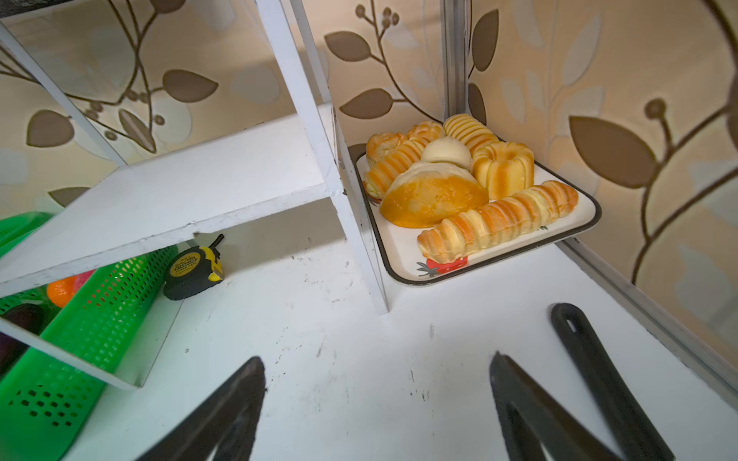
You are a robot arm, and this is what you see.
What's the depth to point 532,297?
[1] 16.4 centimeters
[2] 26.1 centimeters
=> [2] 26.1 centimeters
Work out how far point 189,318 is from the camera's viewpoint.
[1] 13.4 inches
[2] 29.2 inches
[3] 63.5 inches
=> [1] 13.4 inches
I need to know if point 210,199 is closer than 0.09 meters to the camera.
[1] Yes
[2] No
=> [2] No
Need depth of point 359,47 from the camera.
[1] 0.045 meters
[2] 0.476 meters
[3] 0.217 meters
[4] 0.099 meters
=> [2] 0.476 meters
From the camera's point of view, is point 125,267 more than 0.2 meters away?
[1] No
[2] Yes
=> [2] Yes
